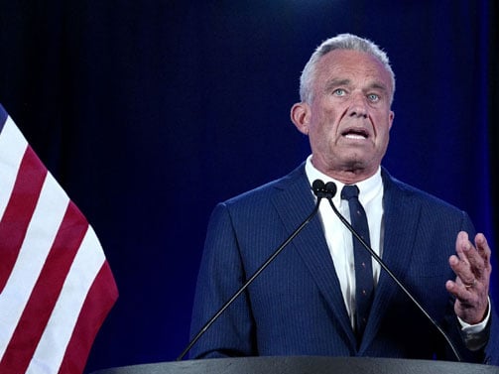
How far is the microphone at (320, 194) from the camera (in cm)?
542.0
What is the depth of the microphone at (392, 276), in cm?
541.6
